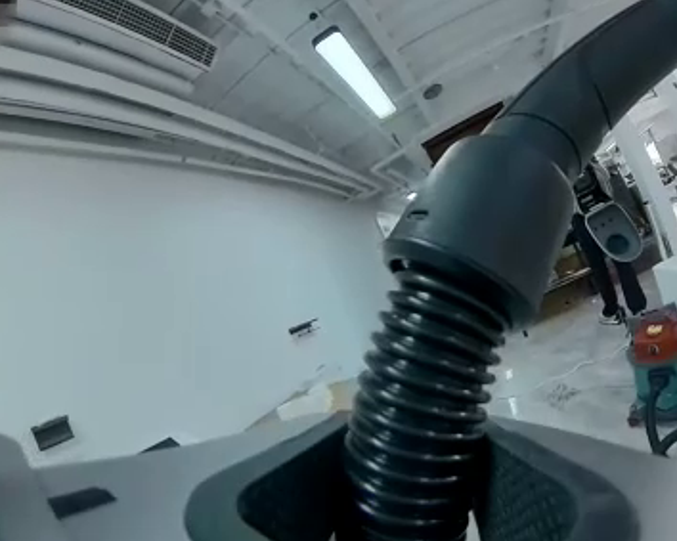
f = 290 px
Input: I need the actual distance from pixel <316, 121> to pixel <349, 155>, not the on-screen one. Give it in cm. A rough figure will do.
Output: 94
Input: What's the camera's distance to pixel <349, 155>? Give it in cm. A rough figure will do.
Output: 366
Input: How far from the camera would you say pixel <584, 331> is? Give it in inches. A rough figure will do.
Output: 72
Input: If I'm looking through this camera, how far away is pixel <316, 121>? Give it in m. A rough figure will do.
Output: 2.80
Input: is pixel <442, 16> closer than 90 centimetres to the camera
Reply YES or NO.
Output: NO
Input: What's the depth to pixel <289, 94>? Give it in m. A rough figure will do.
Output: 2.31
